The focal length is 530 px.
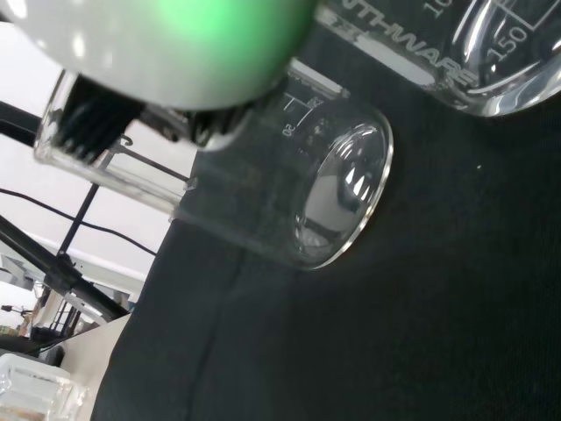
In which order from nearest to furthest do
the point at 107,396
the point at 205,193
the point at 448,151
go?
the point at 448,151 < the point at 205,193 < the point at 107,396

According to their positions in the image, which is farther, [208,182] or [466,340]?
[208,182]

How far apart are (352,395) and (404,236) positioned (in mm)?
45

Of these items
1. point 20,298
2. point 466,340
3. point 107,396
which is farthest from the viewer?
point 20,298

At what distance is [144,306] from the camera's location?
434mm

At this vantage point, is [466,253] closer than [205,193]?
Yes

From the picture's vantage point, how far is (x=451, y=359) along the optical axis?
115 mm

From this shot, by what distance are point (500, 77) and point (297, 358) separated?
0.103 meters

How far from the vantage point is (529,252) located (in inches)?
4.25

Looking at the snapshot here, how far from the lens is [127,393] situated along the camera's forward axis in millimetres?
359

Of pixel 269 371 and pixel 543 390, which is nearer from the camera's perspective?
pixel 543 390

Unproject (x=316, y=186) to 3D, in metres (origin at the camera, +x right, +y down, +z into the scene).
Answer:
(0.014, -0.010, 0.212)

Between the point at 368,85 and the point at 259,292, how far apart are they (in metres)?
0.096

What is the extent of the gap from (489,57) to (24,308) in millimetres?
3901

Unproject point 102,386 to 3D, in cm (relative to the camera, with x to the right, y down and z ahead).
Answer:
(-14.5, 14.2, 43.7)

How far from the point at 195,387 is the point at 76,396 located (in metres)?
0.338

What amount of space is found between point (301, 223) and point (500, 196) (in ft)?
0.325

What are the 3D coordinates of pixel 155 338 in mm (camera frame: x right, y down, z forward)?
(-84, 84, 354)

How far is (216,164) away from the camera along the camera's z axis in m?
0.189

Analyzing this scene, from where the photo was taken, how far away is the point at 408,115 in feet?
0.576

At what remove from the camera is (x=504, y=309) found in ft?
0.353

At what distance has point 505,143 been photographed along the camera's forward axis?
0.128 metres

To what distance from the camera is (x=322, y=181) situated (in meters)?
0.209
